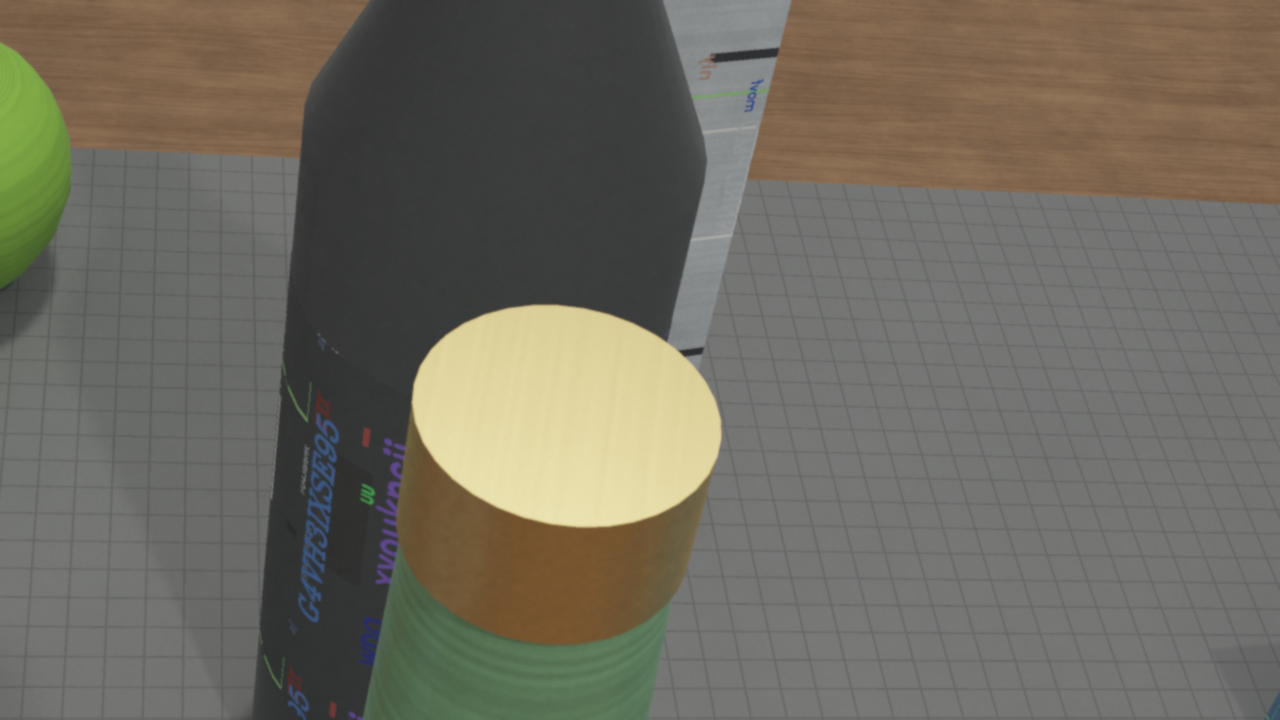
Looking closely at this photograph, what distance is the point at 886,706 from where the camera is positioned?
0.60m

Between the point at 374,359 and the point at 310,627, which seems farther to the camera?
the point at 310,627

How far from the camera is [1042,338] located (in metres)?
0.72

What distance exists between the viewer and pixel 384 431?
0.45m

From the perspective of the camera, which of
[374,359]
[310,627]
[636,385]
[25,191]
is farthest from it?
[25,191]

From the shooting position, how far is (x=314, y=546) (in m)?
0.48

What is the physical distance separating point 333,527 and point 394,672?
0.766 ft

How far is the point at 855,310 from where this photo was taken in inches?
28.09

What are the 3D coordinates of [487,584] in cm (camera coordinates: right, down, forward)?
(-1.4, 2.1, 22.6)

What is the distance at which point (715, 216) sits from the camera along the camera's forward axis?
59.8 cm

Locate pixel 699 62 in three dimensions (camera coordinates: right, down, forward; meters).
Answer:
(0.014, -0.070, 0.560)

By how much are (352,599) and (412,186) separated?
107 mm

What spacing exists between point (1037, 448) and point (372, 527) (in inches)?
10.65

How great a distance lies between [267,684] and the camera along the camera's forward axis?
53.2 cm

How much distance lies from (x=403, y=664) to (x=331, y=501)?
9.14 inches

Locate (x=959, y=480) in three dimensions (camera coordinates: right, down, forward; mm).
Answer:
(90, 34, 668)

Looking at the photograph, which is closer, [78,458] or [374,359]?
[374,359]

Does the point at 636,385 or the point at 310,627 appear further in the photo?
the point at 310,627

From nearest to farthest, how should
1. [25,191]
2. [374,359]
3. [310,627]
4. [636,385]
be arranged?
1. [636,385]
2. [374,359]
3. [310,627]
4. [25,191]

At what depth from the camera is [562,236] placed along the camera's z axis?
0.42 m

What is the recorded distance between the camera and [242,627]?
58.8cm

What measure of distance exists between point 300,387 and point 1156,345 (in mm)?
343
